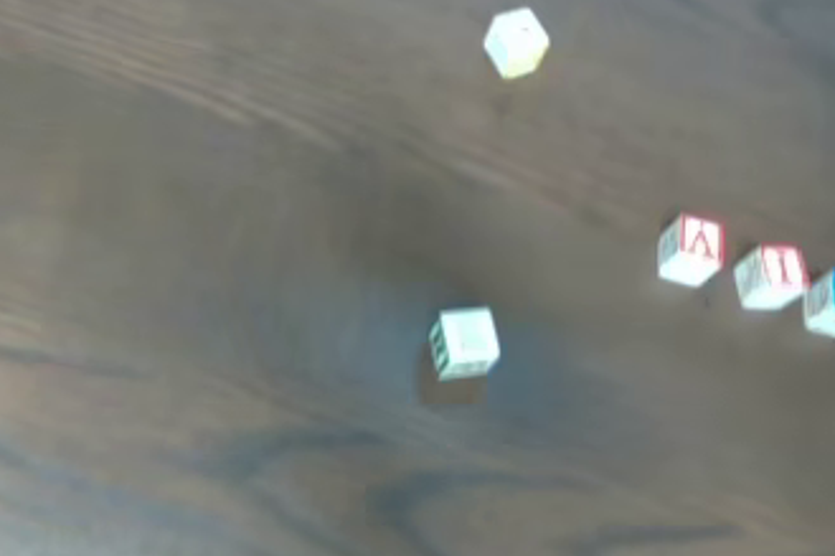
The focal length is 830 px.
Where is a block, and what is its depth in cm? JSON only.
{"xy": [696, 239], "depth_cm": 51.9}
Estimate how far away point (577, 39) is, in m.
0.60
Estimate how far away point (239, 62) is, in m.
0.55
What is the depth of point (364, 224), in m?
0.52
